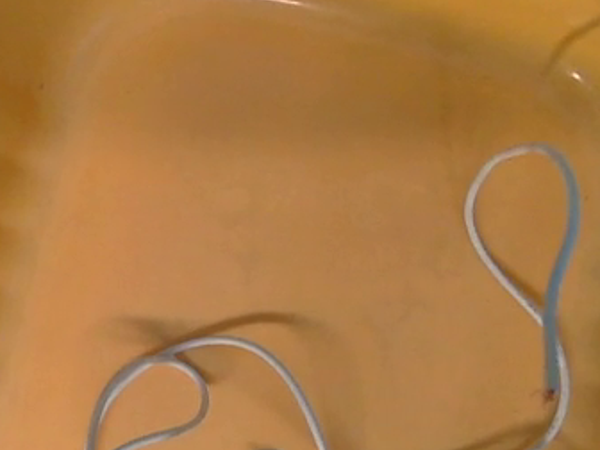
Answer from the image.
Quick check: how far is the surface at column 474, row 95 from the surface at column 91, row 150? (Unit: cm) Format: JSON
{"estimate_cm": 9.0}
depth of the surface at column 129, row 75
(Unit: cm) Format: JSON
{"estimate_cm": 16.4}
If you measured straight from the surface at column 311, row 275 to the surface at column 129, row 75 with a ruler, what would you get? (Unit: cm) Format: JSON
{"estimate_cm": 6.4}
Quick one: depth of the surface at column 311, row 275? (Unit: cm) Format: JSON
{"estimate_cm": 16.6}
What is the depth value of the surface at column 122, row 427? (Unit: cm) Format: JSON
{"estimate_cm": 16.5}
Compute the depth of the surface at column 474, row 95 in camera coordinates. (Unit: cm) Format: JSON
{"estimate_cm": 16.5}
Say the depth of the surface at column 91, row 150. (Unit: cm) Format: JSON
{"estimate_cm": 16.4}
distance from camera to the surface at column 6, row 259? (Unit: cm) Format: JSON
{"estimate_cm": 15.8}
